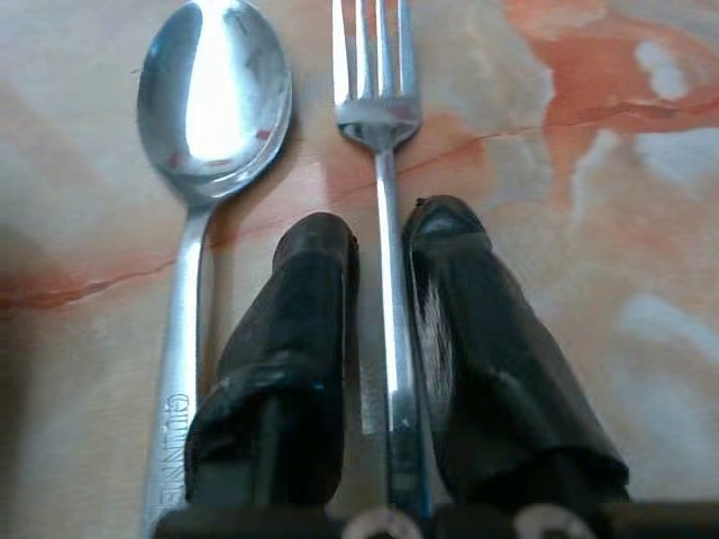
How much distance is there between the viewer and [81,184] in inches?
4.49

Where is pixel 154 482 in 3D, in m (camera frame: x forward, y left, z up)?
(0.079, 0.036, -0.038)

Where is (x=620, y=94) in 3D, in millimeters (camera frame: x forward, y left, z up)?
(121, -71, 47)

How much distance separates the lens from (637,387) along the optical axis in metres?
0.090

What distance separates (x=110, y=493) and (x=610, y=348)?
10.3 cm

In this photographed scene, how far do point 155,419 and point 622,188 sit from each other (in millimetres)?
114

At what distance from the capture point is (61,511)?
0.083m

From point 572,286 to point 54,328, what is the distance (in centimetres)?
11.7

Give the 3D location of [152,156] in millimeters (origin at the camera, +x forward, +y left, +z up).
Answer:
(115, 53, 29)

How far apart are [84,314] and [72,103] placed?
0.069 m

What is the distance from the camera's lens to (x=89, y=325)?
10.0cm

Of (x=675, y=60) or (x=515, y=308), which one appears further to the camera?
(x=675, y=60)

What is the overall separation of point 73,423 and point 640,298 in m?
0.122

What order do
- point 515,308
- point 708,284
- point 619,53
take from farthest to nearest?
1. point 619,53
2. point 708,284
3. point 515,308

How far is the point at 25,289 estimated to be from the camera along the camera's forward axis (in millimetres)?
103

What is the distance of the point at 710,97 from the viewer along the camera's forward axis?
118 mm

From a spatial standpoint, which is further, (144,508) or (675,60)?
(675,60)

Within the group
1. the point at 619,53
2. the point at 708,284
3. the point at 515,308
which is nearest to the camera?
the point at 515,308

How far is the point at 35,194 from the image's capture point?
0.116 meters

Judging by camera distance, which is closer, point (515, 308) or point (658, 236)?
point (515, 308)

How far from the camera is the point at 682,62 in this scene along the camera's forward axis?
5.01 inches

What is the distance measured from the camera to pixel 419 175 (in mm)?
116

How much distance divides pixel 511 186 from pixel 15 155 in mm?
134
